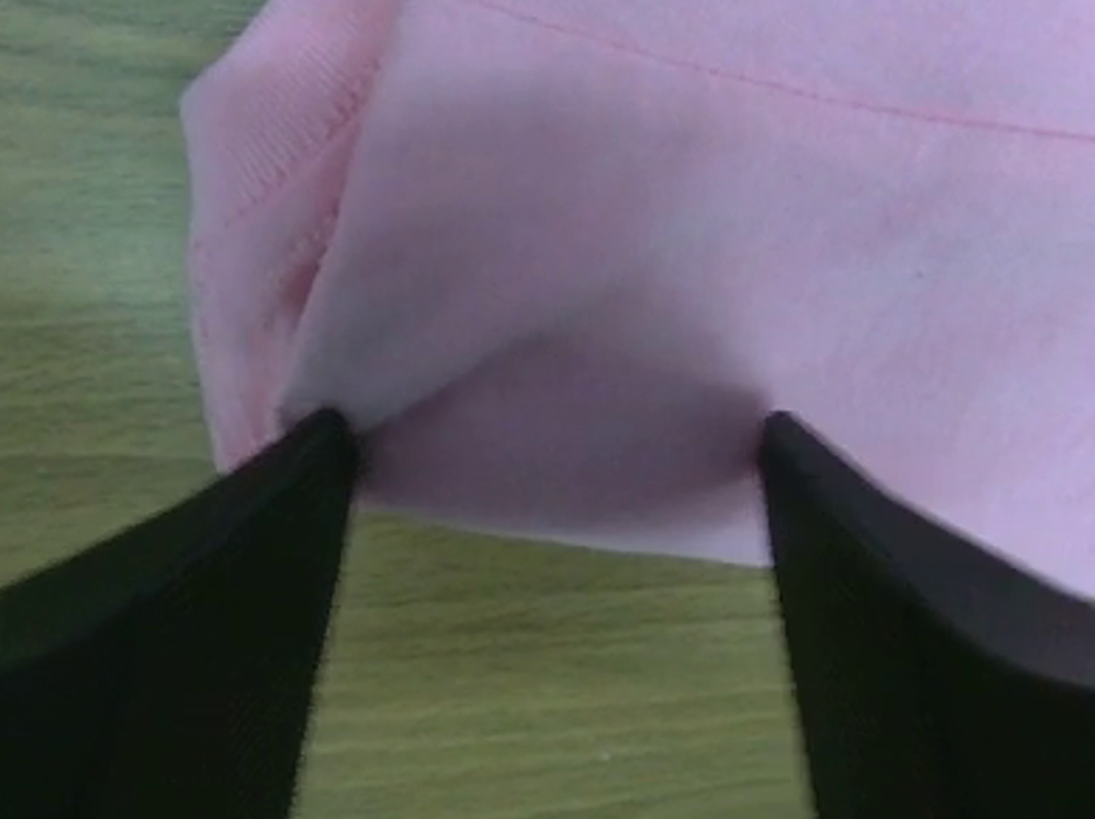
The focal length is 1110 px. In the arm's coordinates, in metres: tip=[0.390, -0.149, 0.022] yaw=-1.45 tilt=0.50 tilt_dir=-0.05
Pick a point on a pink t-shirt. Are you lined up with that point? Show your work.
Pink t-shirt: at (921, 32)
Spot straight below the gripper: (547, 430)
Gap right in the picture ≈ 0.047 m
Gap up in the picture ≈ 0.054 m
Picture right, in the arm's axes = (cos(yaw), sin(yaw)) = (cos(-1.45), sin(-1.45)) = (0.121, -0.993)
Picture up, in the arm's axes = (-sin(yaw), cos(yaw)) = (0.993, 0.121)
Move = gap right × picture right + gap up × picture up = 0.047 × (0.121, -0.993) + 0.054 × (0.993, 0.121) = (0.059, -0.040) m
Goal = tip + move = (0.390, -0.149) + (0.059, -0.040) = (0.449, -0.189) m
Distance to move = √(0.059² + (-0.040)²) = 0.071 m
Lined up (within 0.02 m)? 0.071 ≥ 0.02, so no
